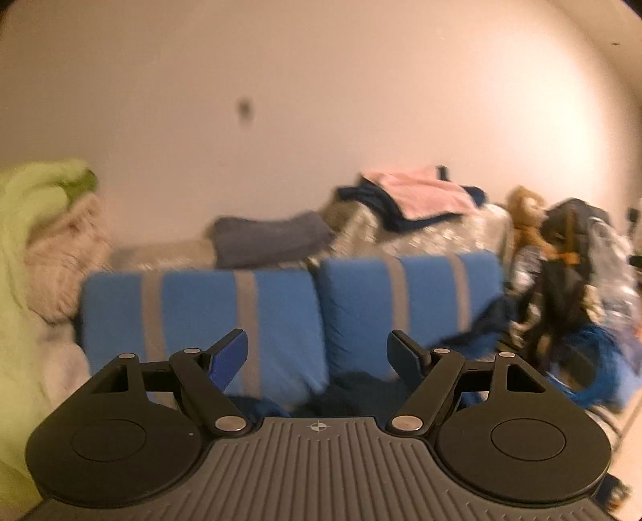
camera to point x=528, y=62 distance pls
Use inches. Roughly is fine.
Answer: Approx. 35 in.
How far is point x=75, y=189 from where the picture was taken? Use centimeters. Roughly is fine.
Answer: Approx. 55 cm.
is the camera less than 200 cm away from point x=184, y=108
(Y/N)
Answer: Y.
